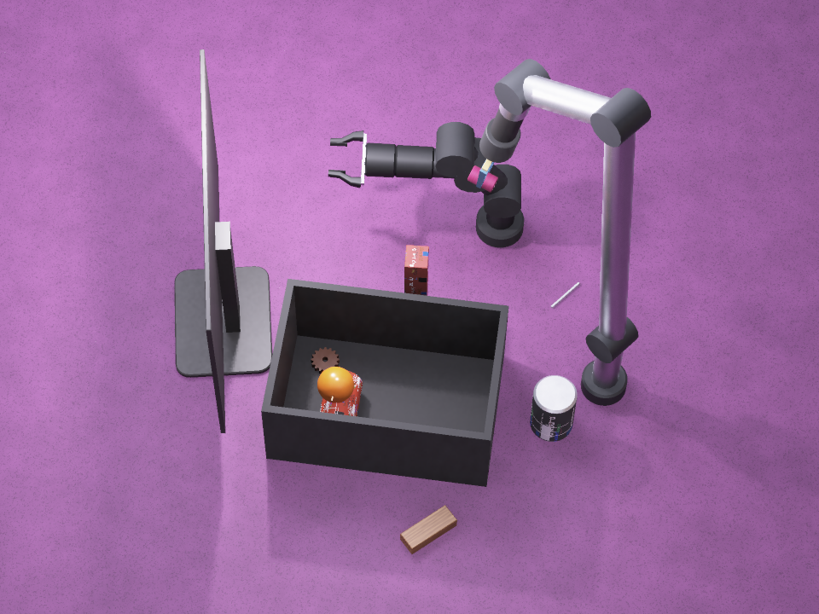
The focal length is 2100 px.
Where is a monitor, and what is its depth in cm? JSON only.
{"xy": [224, 291], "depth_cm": 360.1}
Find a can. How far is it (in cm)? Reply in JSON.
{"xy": [553, 408], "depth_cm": 353.2}
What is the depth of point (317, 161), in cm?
392.5
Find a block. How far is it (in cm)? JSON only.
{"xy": [428, 530], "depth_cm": 350.8}
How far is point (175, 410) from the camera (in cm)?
364.8
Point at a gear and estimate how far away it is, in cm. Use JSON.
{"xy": [324, 356], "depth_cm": 369.2}
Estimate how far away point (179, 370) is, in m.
3.678
